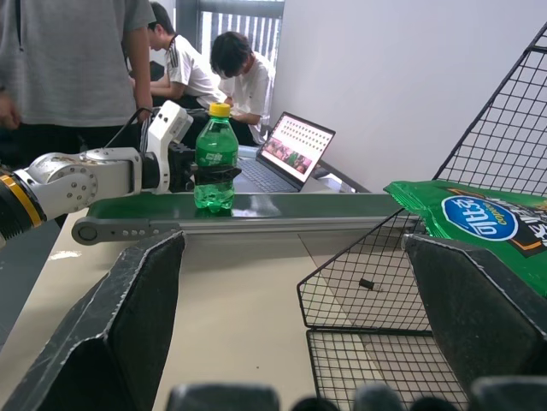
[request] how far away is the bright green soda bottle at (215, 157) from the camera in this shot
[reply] 18.5 in.
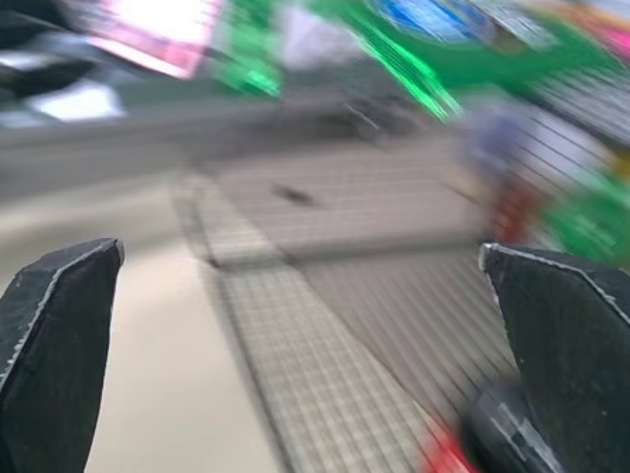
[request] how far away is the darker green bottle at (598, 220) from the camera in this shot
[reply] 13.7 in.
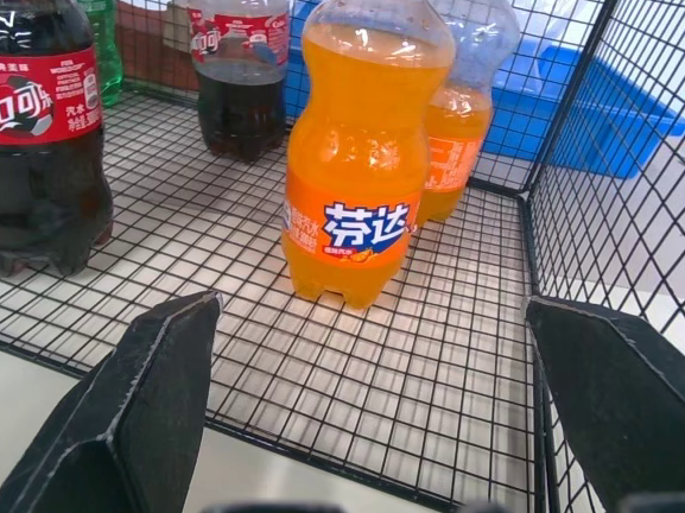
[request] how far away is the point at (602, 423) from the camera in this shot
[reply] 3.0 in.
